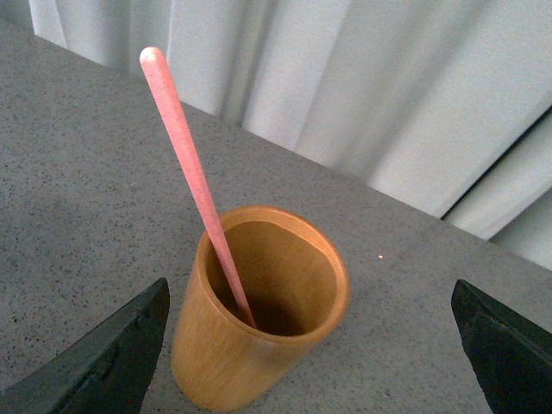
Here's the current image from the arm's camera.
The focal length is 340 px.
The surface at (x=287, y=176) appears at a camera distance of 440 mm.
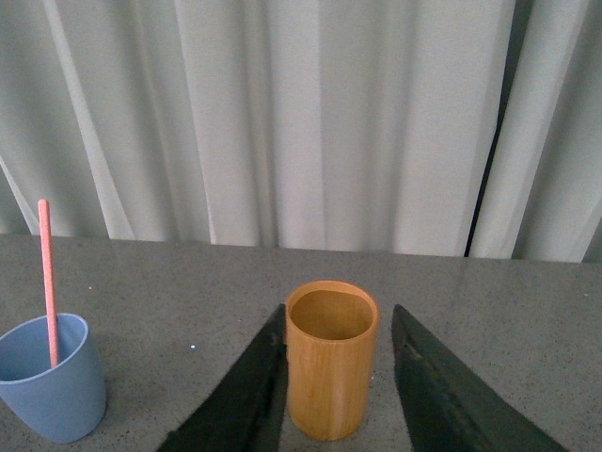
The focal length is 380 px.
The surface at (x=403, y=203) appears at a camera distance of 598 mm.
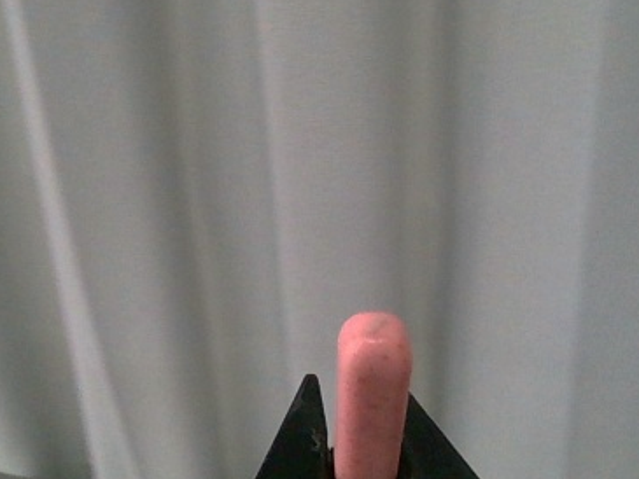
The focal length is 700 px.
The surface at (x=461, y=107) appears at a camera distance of 407 mm.
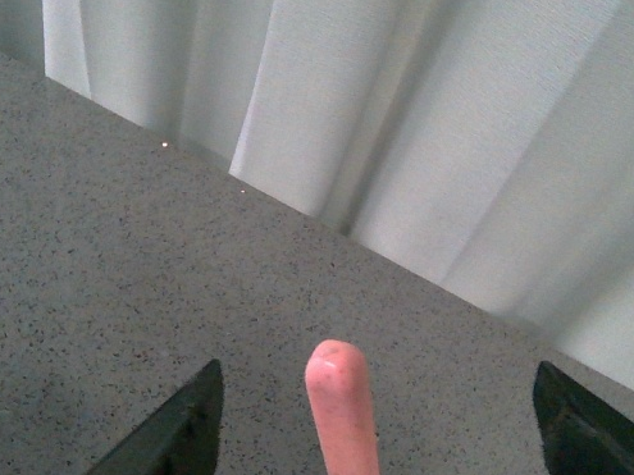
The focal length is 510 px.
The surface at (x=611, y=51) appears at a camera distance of 276 mm.
